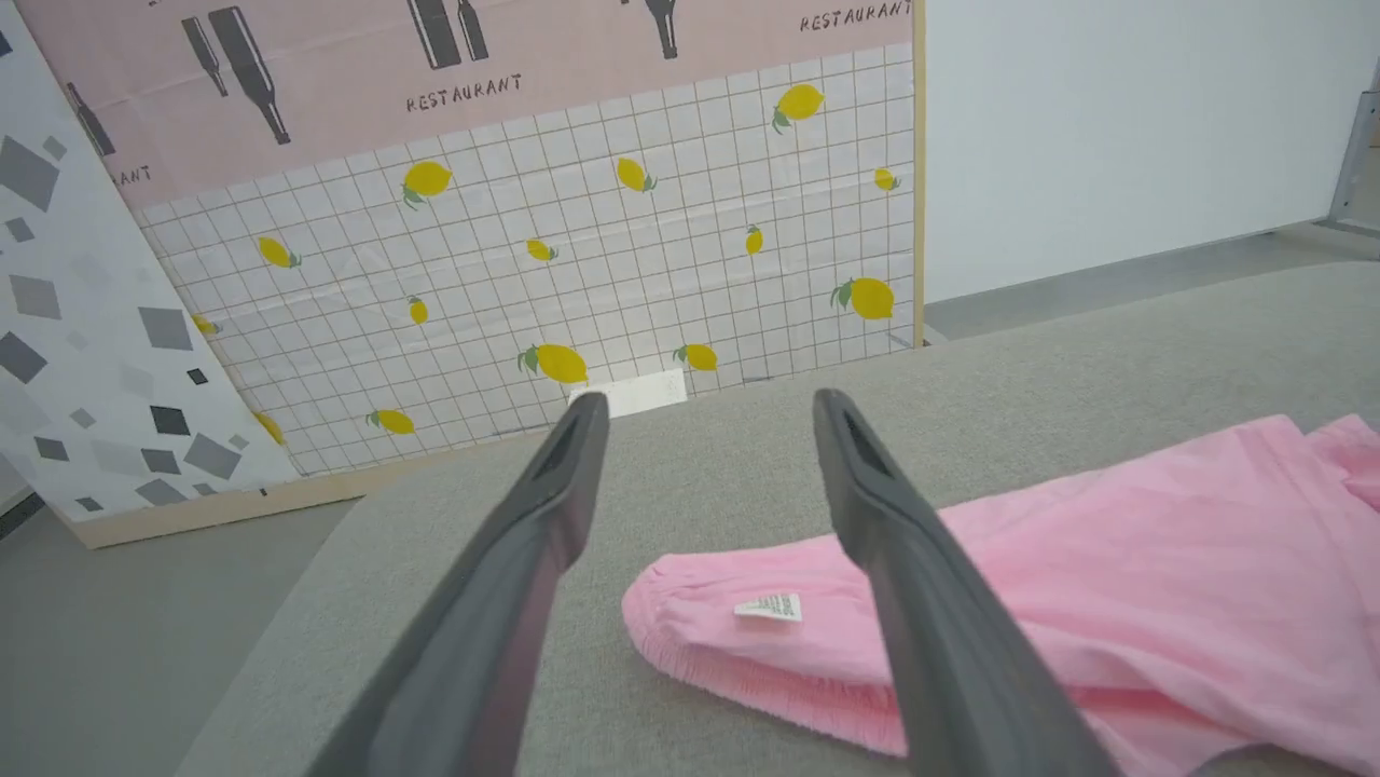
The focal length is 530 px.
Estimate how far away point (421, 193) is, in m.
0.826
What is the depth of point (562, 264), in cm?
90.1
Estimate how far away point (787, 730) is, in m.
0.221
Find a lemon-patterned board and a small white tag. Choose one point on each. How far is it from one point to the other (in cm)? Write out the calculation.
Lemon-patterned board: at (865, 292), depth ≈ 98.1 cm
Small white tag: at (778, 605), depth ≈ 21.2 cm
Offset across the image ≈ 38.0 cm
Depth offset = 98.1 - 21.2 = 76.9 cm
Distance = √(offset across the image² + depth offset²) = √(38.0² + 76.9²) = 85.8 cm
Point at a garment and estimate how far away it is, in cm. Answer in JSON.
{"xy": [1181, 564], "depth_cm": 21.6}
